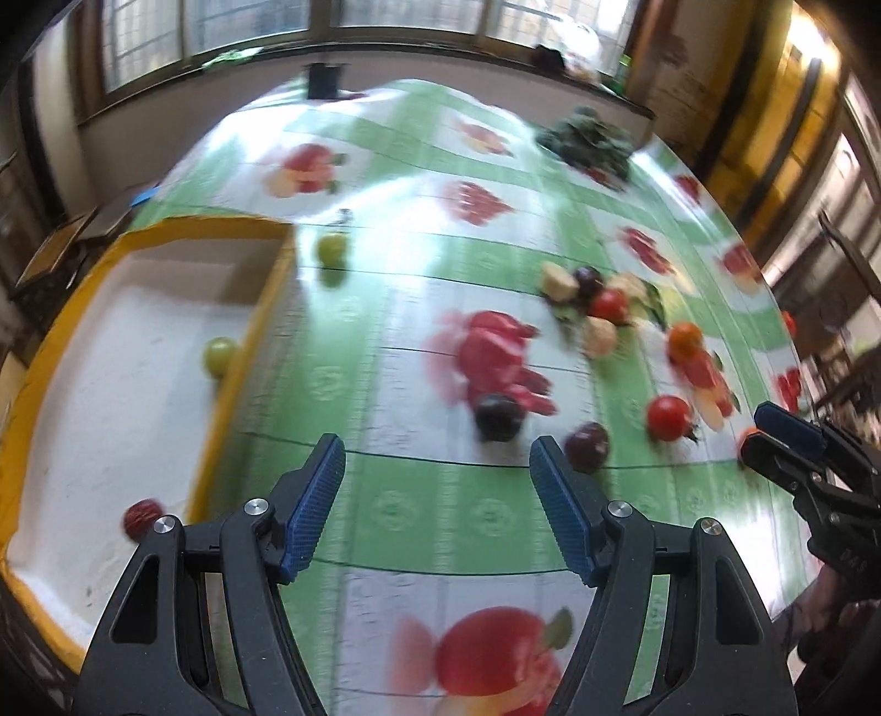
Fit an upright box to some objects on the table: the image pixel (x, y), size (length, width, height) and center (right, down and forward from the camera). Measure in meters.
1. dark purple round fruit: [498, 417], [0.025, 0.020, 0.021], [0.030, 0.033, 0.178] m

